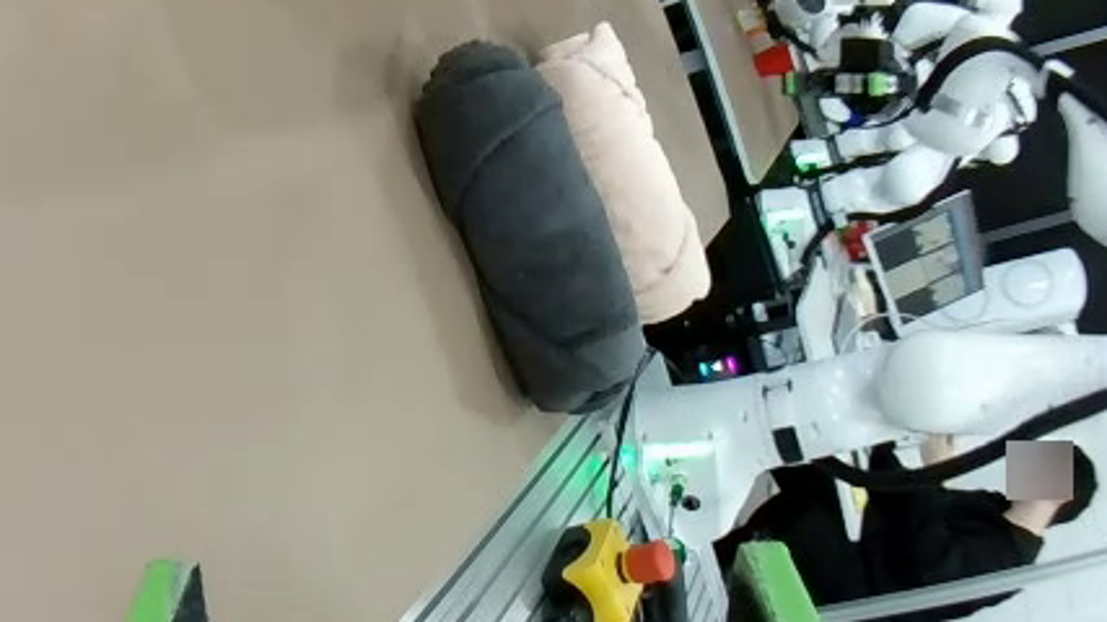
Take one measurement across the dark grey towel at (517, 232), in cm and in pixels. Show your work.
True span ≈ 7.5 cm
Edge pixels: (470, 252), (597, 199)
Apparent span = √((597 - 470)² + (252 - 199)²) = 138 px
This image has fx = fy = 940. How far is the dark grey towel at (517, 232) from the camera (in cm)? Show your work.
Distance from the camera = focal length × true span / apparent span = 940 × 7.5 / 138 = 51.1 cm
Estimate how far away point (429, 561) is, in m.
0.422
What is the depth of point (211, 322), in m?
0.341
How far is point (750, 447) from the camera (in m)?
1.001
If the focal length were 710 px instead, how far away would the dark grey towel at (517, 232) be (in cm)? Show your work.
Distance from the camera = focal length × true span / apparent span = 710 × 7.5 / 138 = 38.6 cm
